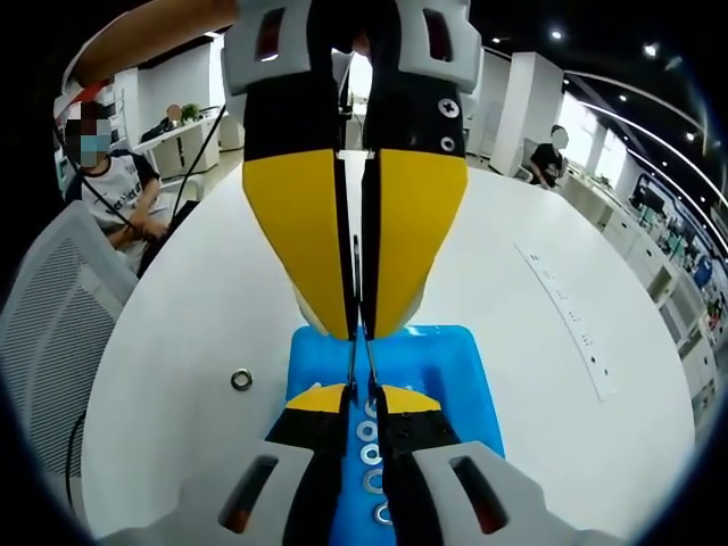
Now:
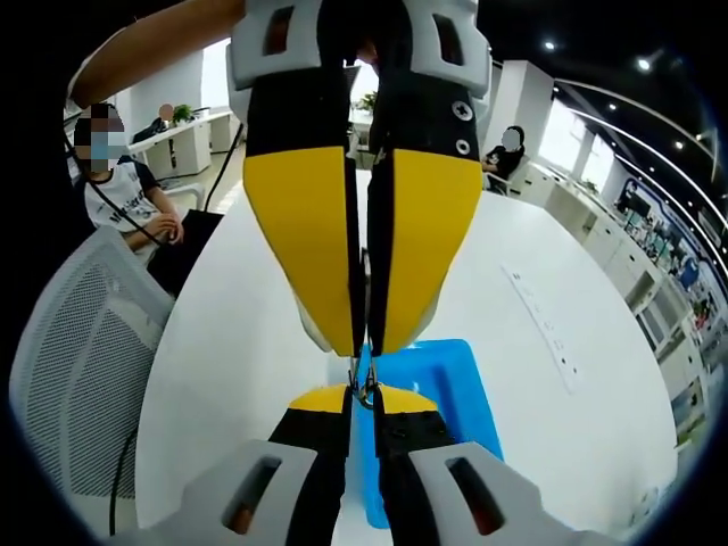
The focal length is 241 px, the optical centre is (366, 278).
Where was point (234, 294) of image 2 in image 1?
[197, 271]
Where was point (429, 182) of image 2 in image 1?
moved
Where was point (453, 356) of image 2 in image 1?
[451, 351]
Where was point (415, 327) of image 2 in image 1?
moved
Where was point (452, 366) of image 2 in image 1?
[449, 366]
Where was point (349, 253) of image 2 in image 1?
moved
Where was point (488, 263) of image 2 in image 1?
[501, 242]
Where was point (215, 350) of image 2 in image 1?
[164, 332]
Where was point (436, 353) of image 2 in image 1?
[425, 345]
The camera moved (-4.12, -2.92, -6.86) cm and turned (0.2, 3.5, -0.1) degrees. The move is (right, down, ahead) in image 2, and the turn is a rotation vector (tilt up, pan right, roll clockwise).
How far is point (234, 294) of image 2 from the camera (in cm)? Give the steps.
In image 1: (197, 271)
Lens distortion: too large to triangulate
Depth by eye: about 30.0 cm
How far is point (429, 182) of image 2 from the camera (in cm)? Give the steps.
In image 1: it moved, so can't triangulate
Depth by eye: about 4.7 cm
